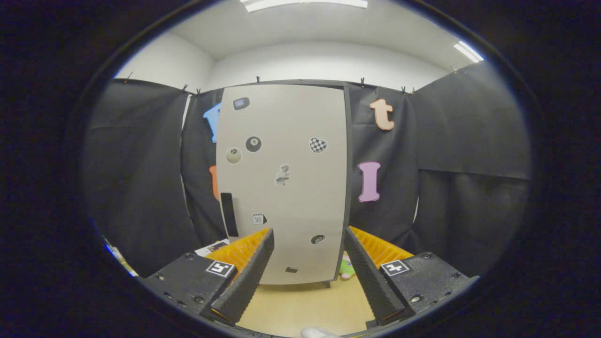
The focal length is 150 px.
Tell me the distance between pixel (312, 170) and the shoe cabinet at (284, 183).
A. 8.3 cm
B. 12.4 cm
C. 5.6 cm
A
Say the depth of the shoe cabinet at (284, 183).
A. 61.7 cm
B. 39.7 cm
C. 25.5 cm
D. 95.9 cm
B
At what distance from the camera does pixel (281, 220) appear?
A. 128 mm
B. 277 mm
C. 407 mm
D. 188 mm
C
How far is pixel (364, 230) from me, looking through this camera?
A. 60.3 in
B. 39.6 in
B
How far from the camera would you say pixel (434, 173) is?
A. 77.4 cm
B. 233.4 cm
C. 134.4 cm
A
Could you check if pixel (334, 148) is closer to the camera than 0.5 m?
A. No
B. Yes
B
